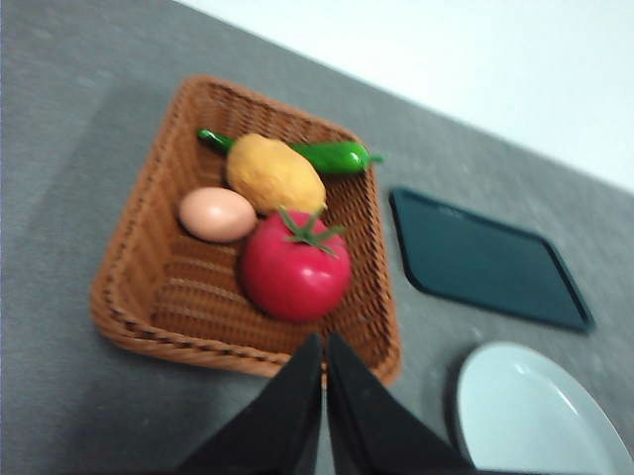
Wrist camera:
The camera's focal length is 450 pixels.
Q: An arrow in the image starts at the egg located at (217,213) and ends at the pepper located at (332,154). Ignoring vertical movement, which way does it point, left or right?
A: right
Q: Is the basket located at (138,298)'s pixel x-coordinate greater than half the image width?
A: no
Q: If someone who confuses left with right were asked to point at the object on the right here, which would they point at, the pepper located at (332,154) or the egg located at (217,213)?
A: the egg
